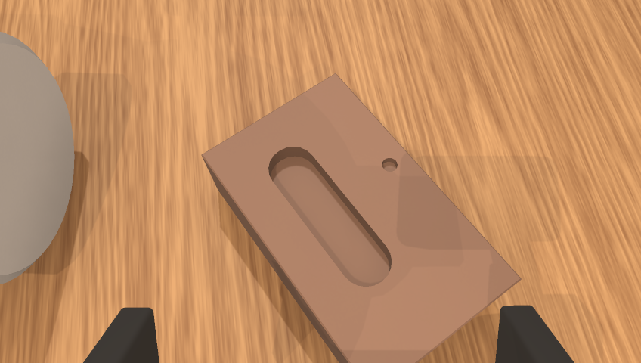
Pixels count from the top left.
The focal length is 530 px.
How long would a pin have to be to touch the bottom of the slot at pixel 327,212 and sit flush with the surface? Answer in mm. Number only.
8
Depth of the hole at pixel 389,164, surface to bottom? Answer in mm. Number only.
3
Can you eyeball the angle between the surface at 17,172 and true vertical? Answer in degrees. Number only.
0
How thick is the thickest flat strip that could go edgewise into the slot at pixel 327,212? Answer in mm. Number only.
17
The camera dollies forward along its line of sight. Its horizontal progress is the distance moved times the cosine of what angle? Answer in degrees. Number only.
65
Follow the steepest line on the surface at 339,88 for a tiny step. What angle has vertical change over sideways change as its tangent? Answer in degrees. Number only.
0
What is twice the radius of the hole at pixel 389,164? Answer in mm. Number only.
5
